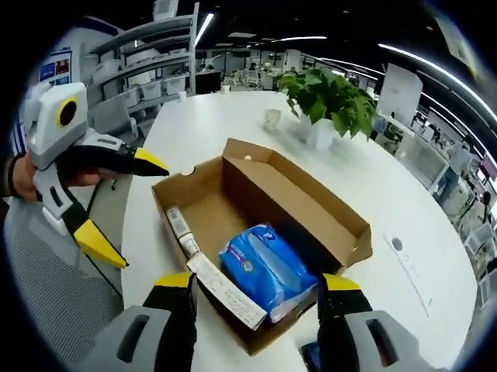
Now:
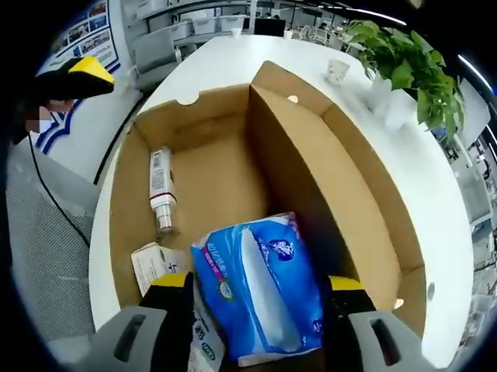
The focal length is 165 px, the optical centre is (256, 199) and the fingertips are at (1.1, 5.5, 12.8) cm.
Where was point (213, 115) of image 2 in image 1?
[203, 179]
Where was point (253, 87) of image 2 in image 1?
[225, 158]
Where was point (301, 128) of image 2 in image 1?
[259, 174]
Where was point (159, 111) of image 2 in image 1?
[169, 182]
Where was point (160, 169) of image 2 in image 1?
[178, 219]
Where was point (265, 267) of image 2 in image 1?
[265, 246]
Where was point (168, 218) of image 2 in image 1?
[196, 246]
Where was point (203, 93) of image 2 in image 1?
[197, 166]
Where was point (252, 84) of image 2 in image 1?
[224, 156]
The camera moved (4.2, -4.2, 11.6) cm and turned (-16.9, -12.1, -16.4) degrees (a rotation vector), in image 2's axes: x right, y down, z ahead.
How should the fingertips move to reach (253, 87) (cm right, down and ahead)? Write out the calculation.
In image 1: (225, 158)
Lens distortion: large, but it has little effect on this depth
Corrected for the turn = (225, 158) rotated by (16.9, 12.1, 16.4) degrees = (280, 99)
Parallax in x = 280 - 253 = 27 px
Pixels from centre = 280 - 256 = 24 px
Depth = (focal length × move right - pixels from centre × move ahead) / parallax = (165 × 4.2 - 24 × 11.6) / 27 = (693 - 278.4) / 27 = 414.6 / 27 = 15.4 cm
Right of the camera ≈ -0.4 cm
Down from the camera ≈ -12.6 cm
From the fingertips = (right, down, depth) - fingertips = (-0.4, -12.6, 15.4) - (1.1, 5.5, 12.8) = (-1.5, -18.1, 2.6) cm
Between the fingers? no
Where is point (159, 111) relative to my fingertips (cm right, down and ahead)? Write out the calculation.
In image 1: (169, 182)
Lens distortion: too large to triangulate
Depth by eye ≈ 14.8 cm
Right of the camera ≈ -11.4 cm
Down from the camera ≈ -10.3 cm
From the fingertips = (right, down, depth) - fingertips = (-11.4, -10.3, 14.8) - (1.1, 5.5, 12.8) = (-12.5, -15.8, 2.0) cm
Between the fingers? no
